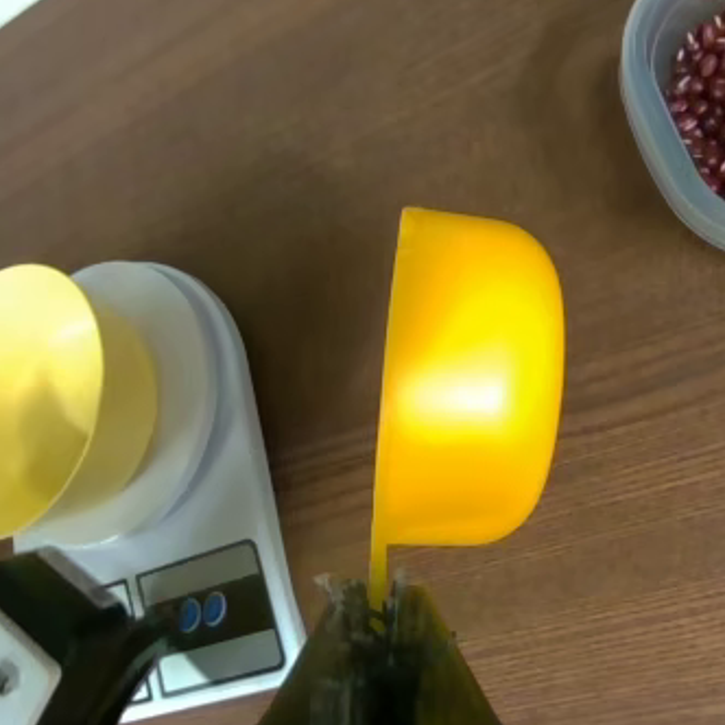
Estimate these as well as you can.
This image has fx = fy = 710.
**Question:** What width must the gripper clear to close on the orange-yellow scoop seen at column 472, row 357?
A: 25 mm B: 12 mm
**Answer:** A

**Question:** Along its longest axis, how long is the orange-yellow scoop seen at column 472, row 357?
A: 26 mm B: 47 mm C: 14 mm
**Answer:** B

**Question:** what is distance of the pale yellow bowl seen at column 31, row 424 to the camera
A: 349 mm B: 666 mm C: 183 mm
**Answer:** A

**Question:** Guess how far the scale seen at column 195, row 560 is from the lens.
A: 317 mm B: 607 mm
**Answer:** A

